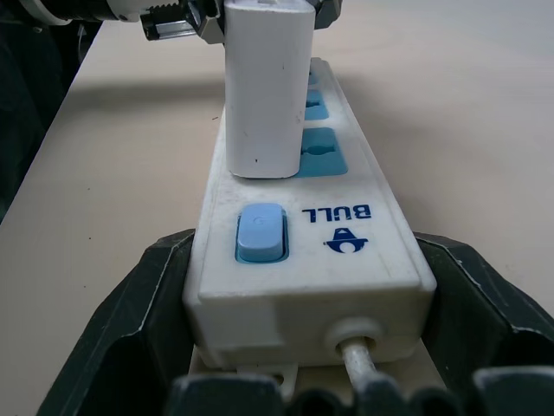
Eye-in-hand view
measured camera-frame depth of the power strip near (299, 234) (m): 0.082
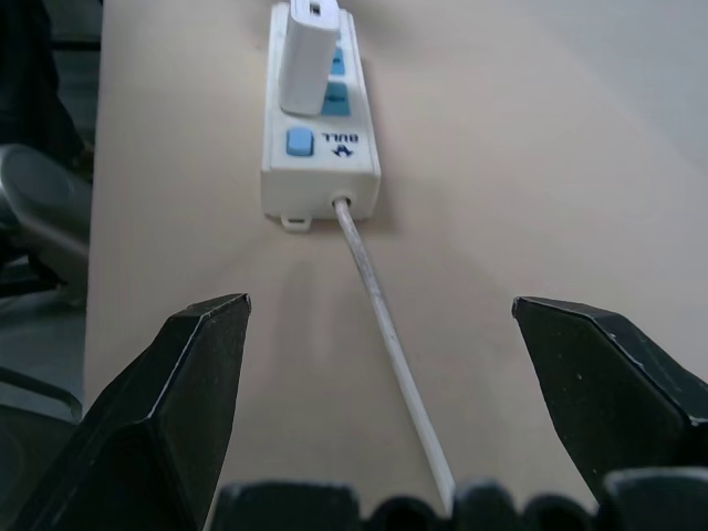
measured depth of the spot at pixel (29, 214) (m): 0.404
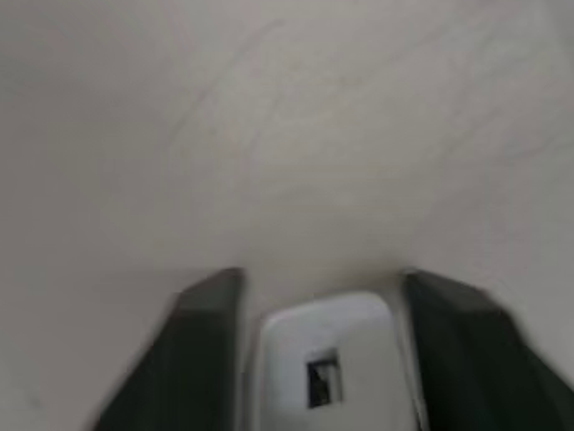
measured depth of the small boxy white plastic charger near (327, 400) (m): 0.092
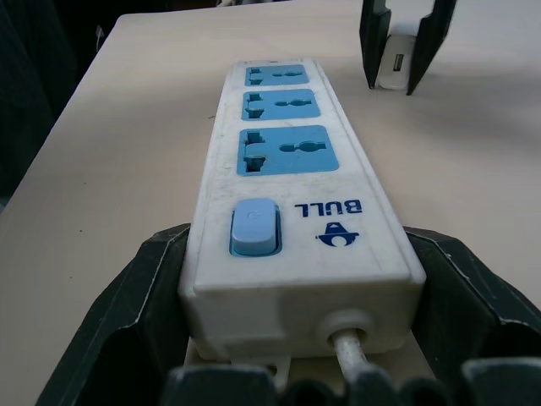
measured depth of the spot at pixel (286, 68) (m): 0.185
